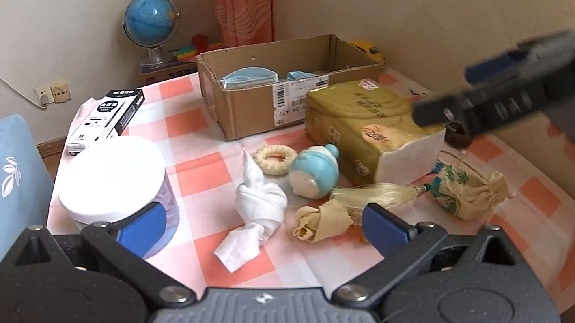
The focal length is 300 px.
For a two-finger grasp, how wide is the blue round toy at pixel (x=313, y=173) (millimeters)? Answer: ~45 millimeters.
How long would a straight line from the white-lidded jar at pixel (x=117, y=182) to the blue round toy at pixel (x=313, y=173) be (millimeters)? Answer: ~164 millimeters.
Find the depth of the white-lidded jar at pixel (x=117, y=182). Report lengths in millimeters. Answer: ~217 millimeters.
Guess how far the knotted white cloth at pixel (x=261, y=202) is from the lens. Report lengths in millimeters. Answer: ~241 millimeters.
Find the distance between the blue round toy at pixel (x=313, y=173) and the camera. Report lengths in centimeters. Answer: ~25.9 centimeters.
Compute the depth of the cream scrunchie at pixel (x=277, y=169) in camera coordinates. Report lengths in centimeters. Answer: ~30.6 centimeters.
